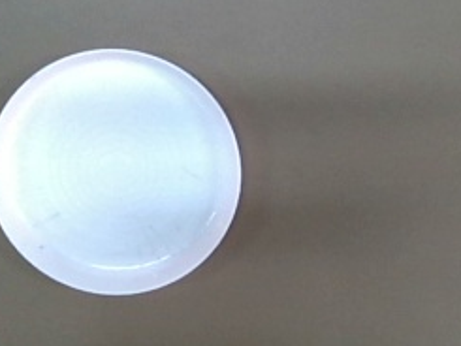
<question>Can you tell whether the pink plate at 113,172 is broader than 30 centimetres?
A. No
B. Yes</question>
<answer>A</answer>
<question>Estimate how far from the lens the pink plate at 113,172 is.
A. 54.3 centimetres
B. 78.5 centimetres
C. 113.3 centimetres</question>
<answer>A</answer>
